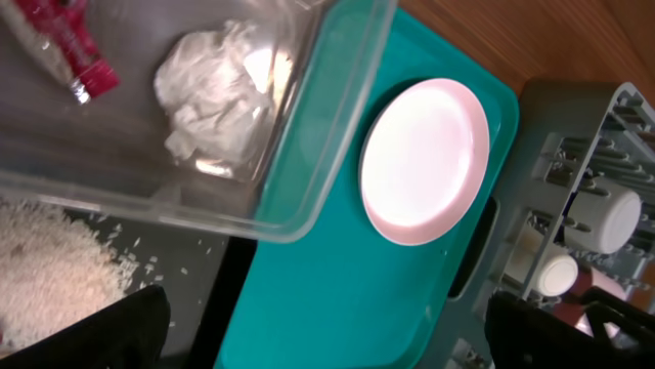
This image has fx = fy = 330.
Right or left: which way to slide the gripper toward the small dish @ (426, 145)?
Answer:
Right
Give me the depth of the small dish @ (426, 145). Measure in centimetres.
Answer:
38 cm
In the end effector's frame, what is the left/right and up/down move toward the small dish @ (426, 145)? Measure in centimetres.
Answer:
Right by 11 cm, down by 5 cm
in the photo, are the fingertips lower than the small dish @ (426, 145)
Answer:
Yes
